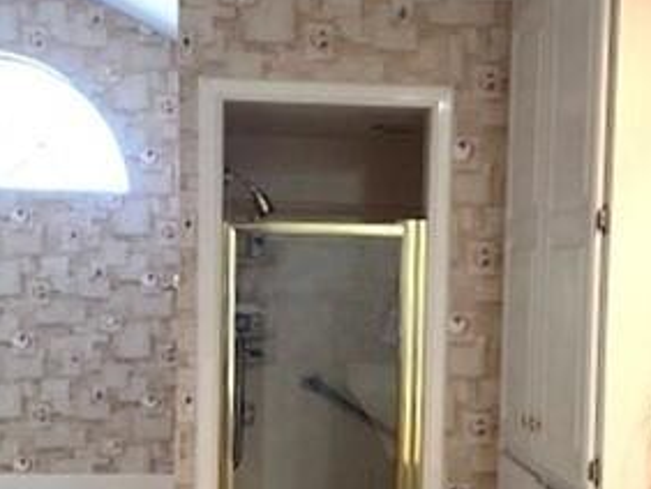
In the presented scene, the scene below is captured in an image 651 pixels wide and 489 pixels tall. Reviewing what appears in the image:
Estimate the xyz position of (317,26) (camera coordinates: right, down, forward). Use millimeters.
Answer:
(-21, -598, 3215)

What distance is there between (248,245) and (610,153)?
1.34m

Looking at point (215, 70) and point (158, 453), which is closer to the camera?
point (215, 70)

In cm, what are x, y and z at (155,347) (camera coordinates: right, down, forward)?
(-69, 42, 465)

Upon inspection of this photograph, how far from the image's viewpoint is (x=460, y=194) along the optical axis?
10.7 ft

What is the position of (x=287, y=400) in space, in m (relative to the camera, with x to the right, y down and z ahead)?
(-0.12, 0.48, 3.47)

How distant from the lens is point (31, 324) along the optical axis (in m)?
4.62

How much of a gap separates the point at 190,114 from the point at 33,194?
167 cm

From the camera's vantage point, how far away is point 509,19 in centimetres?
325

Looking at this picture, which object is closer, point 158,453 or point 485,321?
point 485,321

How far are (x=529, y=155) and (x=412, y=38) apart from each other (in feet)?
1.77

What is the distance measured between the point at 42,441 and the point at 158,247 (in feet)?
3.00

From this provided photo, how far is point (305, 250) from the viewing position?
3.45 metres

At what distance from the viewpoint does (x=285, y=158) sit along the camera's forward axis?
4.11 m

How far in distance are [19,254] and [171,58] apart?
1009 millimetres

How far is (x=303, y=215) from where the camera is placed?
13.6 feet

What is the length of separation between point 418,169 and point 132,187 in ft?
4.21

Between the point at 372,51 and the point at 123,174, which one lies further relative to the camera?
the point at 123,174

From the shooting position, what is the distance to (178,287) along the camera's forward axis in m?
3.18

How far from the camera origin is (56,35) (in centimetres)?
468

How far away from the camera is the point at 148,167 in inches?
185
